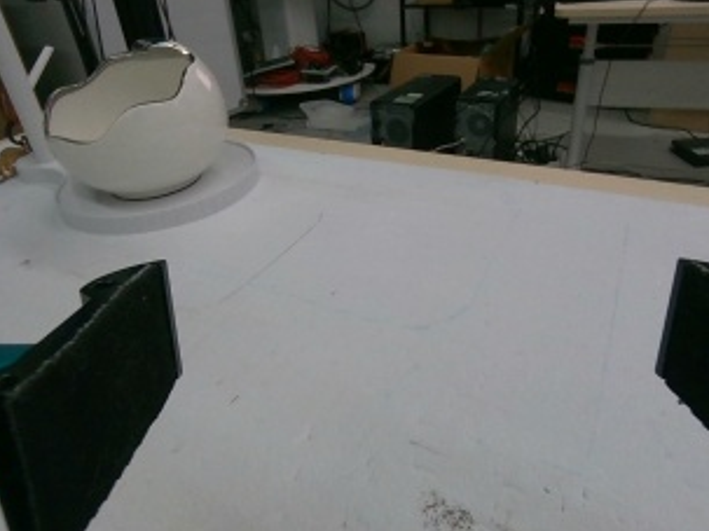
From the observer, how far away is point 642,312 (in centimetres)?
26.3

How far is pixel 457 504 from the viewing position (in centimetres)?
18.6

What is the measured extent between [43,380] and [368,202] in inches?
13.63

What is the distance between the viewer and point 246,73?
2816 millimetres

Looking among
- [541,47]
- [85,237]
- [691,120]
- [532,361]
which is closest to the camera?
[532,361]

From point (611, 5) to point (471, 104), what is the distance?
0.575 metres

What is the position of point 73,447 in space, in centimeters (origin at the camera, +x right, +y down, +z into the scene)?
(-3.4, 2.2, 6.3)

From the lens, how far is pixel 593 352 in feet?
0.798

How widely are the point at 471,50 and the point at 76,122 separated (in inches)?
101.64

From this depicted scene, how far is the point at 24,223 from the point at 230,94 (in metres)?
2.214

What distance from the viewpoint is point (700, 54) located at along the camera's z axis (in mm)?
1934

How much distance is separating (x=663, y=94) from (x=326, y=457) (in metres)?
1.770

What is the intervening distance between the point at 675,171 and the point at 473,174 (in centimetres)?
183.5

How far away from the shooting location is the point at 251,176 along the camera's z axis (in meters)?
0.435

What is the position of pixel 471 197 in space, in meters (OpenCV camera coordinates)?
(0.090, -0.052, 0.388)

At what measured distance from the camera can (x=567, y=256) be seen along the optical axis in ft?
1.024

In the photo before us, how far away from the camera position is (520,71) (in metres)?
2.605

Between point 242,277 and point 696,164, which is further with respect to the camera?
point 696,164

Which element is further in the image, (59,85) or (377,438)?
(59,85)

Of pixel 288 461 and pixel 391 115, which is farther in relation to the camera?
pixel 391 115

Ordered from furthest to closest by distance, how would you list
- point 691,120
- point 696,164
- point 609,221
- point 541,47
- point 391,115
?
1. point 541,47
2. point 691,120
3. point 696,164
4. point 391,115
5. point 609,221

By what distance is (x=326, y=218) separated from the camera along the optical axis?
0.379m

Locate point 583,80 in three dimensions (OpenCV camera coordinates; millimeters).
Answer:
(712, -574, 1553)
